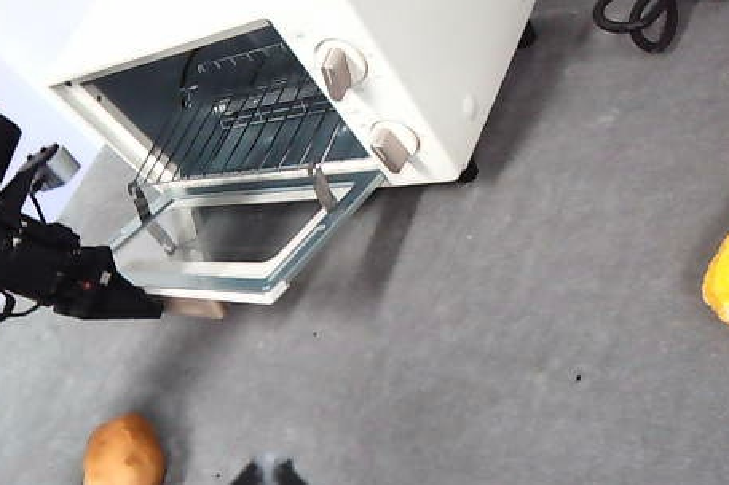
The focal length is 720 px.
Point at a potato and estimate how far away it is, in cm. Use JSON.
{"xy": [125, 466], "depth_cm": 56.3}
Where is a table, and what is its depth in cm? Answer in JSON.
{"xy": [517, 404], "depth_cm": 44.6}
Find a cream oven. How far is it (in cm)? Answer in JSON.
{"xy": [391, 21], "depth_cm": 45.8}
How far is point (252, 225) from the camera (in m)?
0.711
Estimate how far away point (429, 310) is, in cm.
52.6
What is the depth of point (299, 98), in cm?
65.0
